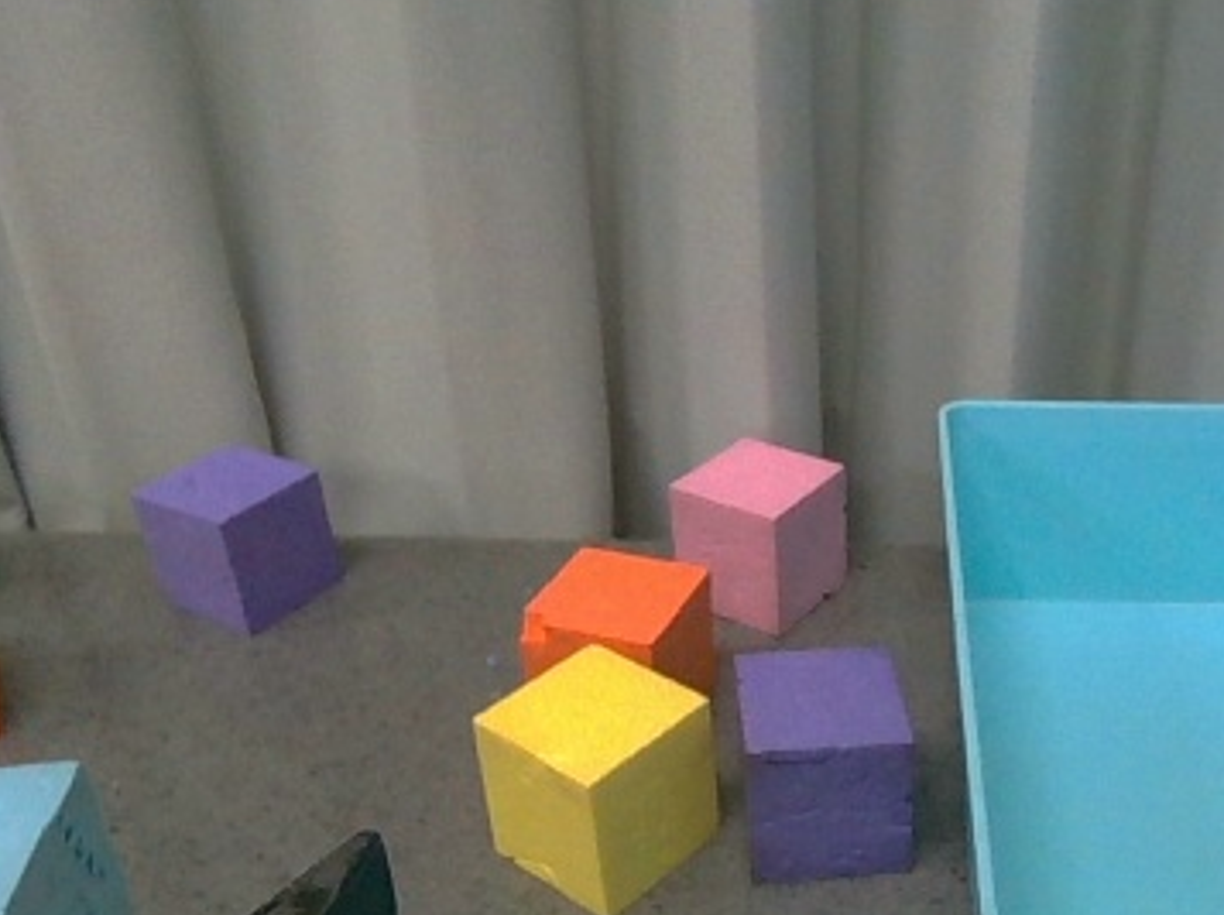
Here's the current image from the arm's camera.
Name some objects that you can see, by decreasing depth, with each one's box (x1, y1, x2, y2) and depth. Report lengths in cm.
1. purple cube: [134, 446, 343, 634]; 61.3 cm
2. pink cube: [669, 439, 847, 634]; 60.6 cm
3. orange cube: [521, 548, 717, 696]; 53.3 cm
4. purple cube: [734, 648, 915, 881]; 45.8 cm

